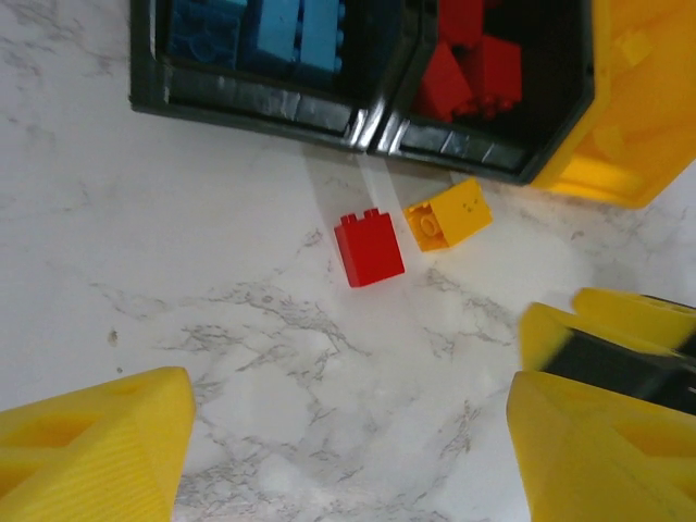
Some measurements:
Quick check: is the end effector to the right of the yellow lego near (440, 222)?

No.

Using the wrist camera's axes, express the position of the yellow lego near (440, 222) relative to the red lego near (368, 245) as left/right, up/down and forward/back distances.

Right by 43 mm, up by 14 mm, forward by 2 mm.

